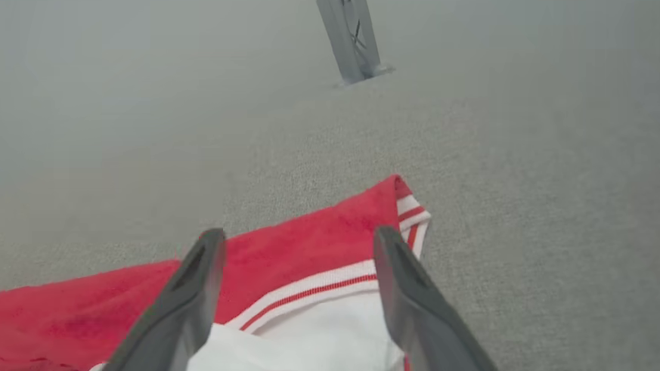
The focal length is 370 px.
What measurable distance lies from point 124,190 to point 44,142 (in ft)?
1.927

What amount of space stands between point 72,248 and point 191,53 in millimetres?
444

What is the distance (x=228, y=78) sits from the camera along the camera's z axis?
2.226ft

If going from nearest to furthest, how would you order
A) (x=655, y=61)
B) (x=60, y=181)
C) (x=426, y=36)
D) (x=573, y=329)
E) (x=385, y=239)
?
1. (x=385, y=239)
2. (x=573, y=329)
3. (x=655, y=61)
4. (x=60, y=181)
5. (x=426, y=36)

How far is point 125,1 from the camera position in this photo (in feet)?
1.955

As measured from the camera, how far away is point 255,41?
0.637m

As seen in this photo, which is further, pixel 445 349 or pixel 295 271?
pixel 295 271

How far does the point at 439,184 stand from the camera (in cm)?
22.7

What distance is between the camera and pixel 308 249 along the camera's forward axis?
19.4 cm

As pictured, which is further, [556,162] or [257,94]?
[257,94]

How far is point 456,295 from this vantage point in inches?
6.82

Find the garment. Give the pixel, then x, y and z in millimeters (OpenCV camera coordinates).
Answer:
(39, 327), at (-181, 88, 209)

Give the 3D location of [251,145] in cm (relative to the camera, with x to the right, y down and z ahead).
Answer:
(-7.4, -3.7, 34.0)

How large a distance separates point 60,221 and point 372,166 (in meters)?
0.340

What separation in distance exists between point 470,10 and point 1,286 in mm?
705

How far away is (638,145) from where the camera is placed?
208mm

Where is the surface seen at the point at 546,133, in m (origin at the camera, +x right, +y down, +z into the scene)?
(0.128, -0.031, 0.235)

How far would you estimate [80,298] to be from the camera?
0.704 feet
